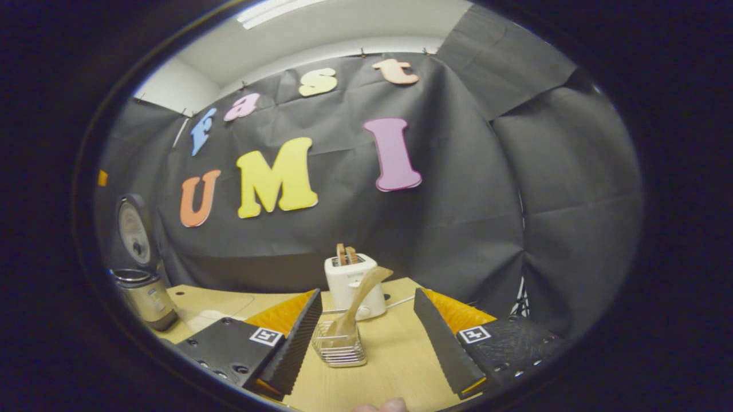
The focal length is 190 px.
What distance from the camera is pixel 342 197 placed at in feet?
2.127

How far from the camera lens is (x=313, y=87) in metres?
0.696

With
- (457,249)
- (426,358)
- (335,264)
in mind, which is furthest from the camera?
(457,249)

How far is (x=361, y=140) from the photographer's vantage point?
0.654 meters

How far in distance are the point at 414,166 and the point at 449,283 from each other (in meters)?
0.503

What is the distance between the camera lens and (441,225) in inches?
24.81

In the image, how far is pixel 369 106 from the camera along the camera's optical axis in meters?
0.659

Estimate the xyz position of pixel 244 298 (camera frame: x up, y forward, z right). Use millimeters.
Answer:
(-341, 579, -474)

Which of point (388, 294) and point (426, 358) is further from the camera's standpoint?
point (388, 294)

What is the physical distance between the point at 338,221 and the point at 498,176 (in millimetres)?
625

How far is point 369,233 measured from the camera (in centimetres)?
65.5

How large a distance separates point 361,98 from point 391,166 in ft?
1.344

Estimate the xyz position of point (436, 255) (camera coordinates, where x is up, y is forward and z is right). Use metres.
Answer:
(-0.133, 0.638, 0.264)

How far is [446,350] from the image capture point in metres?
0.070

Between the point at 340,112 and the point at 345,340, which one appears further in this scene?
the point at 340,112

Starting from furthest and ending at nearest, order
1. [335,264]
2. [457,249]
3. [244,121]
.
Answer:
[244,121], [457,249], [335,264]

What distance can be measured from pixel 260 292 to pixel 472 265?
839 millimetres

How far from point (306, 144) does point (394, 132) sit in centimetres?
34.8

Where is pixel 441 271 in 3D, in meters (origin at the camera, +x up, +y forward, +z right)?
(-0.202, 0.632, 0.287)

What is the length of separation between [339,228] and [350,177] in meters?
0.210

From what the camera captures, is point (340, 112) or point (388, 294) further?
point (340, 112)

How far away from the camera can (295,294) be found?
0.639m

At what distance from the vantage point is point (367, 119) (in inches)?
25.82
